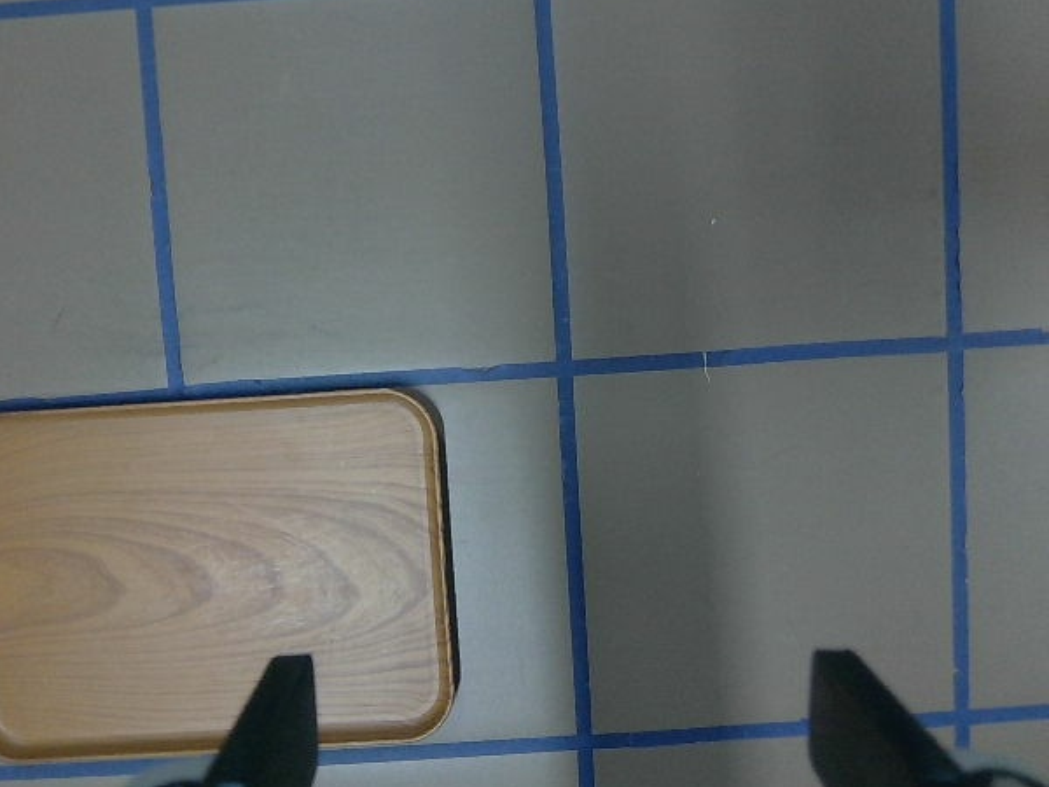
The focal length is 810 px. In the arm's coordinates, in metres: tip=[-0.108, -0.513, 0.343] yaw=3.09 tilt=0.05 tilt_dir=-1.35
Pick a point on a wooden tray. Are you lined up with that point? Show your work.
Wooden tray: pixel (152, 548)
Going straight down, the gripper lands at: (523, 442)
Error right in the image: about -0.235 m
Error up in the image: about -0.066 m
Image right, in the arm's axes = (cos(yaw), sin(yaw)) = (cos(3.09), sin(3.09)) = (-0.999, 0.052)
Image up, in the arm's axes = (-sin(yaw), cos(yaw)) = (-0.052, -0.999)
Move = error right * image right + error up * image up = -0.235 * (-0.999, 0.052) + (-0.066) * (-0.052, -0.999) = (0.238, 0.054) m
New position = tip + move = (-0.108, -0.513) + (0.238, 0.054) = (0.130, -0.459) m
Length of the move = sqrt(0.238^2 + 0.054^2) = 0.244 m
Lined up (within 0.02 m)? 0.244 >= 0.02, so no
